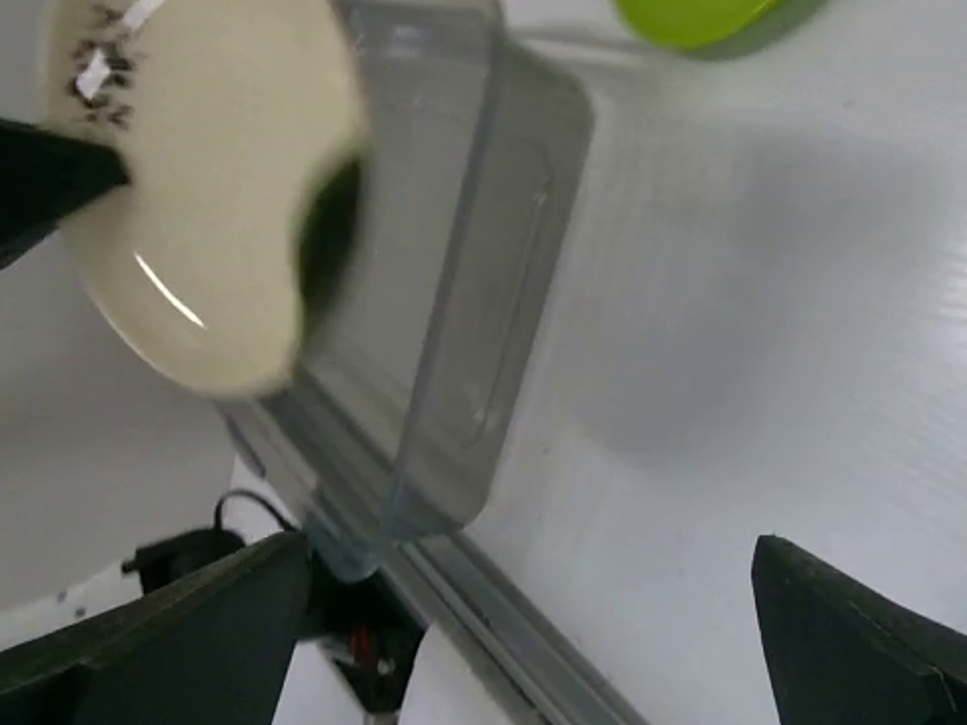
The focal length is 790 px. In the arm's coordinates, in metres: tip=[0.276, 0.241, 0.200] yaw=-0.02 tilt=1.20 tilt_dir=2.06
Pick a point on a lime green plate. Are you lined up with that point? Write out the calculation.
Lime green plate: at (674, 12)
Where the gripper would land if lowered vertically: (961, 538)
Error right in the image ~ -0.110 m
Error up in the image ~ 0.235 m
Image right, in the arm's axes = (cos(yaw), sin(yaw)) = (cos(-0.02), sin(-0.02)) = (1.000, -0.020)
Image up, in the arm's axes = (-sin(yaw), cos(yaw)) = (0.020, 1.000)
Move = error right * image right + error up * image up = -0.110 * (1.000, -0.020) + 0.235 * (0.020, 1.000) = (-0.105, 0.237) m
Goal = tip + move = (0.276, 0.241) + (-0.105, 0.237) = (0.171, 0.478) m
Distance to move = sqrt((-0.105)**2 + 0.237**2) = 0.259 m
Lined up (within 0.02 m)? 0.259 >= 0.02, so no
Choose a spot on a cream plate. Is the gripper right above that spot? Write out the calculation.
Cream plate: at (222, 86)
Where the gripper would land if lowered vertically: (961, 538)
Error right in the image ~ -0.142 m
Error up in the image ~ 0.148 m
Image right, in the arm's axes = (cos(yaw), sin(yaw)) = (cos(-0.02), sin(-0.02)) = (1.000, -0.020)
Image up, in the arm's axes = (-sin(yaw), cos(yaw)) = (0.020, 1.000)
Move = error right * image right + error up * image up = -0.142 * (1.000, -0.020) + 0.148 * (0.020, 1.000) = (-0.139, 0.151) m
Goal = tip + move = (0.276, 0.241) + (-0.139, 0.151) = (0.137, 0.392) m
Distance to move = sqrt((-0.139)**2 + 0.151**2) = 0.205 m
Lined up (within 0.02 m)? 0.205 >= 0.02, so no
